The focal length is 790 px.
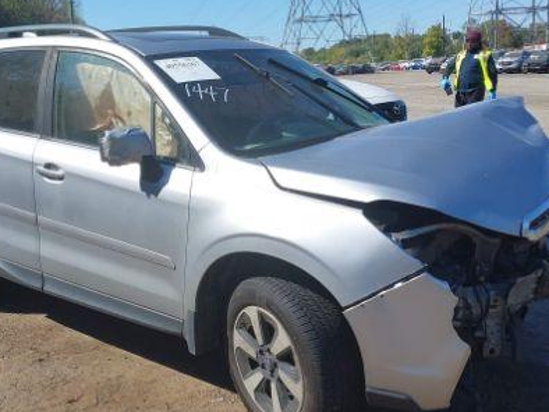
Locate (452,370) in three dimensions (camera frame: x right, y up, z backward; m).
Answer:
(0.70, -0.65, -3.21)

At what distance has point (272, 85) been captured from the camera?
453 cm

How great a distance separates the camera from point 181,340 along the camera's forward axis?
4.92m

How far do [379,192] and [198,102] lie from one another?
1292 mm

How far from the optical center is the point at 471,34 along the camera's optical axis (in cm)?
1071

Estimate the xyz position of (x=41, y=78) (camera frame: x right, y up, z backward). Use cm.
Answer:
(-141, 77, -470)

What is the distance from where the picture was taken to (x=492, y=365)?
436 centimetres

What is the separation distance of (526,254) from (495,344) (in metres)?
0.53

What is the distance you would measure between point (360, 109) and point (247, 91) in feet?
2.78

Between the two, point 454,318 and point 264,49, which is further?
point 264,49

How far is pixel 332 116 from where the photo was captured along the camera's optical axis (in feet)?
14.8

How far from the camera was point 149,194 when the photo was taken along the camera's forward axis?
392cm

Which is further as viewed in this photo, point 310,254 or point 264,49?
point 264,49

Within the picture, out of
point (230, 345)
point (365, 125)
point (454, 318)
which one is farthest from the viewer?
point (365, 125)

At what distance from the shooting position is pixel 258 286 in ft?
11.5

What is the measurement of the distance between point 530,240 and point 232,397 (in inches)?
66.6

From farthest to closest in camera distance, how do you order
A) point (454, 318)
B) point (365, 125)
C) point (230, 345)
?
point (365, 125), point (230, 345), point (454, 318)

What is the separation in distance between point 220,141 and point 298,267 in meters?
0.85

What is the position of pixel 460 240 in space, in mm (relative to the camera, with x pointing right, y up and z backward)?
(777, -142, -3405)

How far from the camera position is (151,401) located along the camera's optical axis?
4092 millimetres

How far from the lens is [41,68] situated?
4712 mm

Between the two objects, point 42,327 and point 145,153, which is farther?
point 42,327

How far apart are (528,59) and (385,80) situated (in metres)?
9.77
